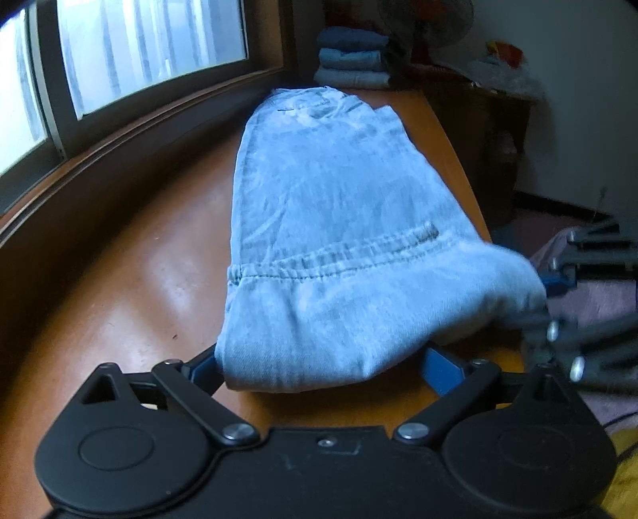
[INFO] Distance (the point at x=446, y=76, the point at x=232, y=75) (cm): 94.8
[INFO] the point at x=555, y=201 to the point at x=274, y=97 dist (cm): 195.3
[INFO] real distance the point at x=390, y=377 to the point at x=316, y=454 (cm): 11.1
[INFO] which farther the point at x=274, y=97 or the point at x=316, y=454: point at x=274, y=97
[INFO] depth at the point at x=446, y=76 (cm): 103.2
[INFO] camera-to-point at x=213, y=355 distance (cm): 11.6
[INFO] the point at x=390, y=377 compared to the point at x=555, y=201, nearer: point at x=390, y=377
[INFO] the point at x=232, y=75 camera distance (cm): 63.9
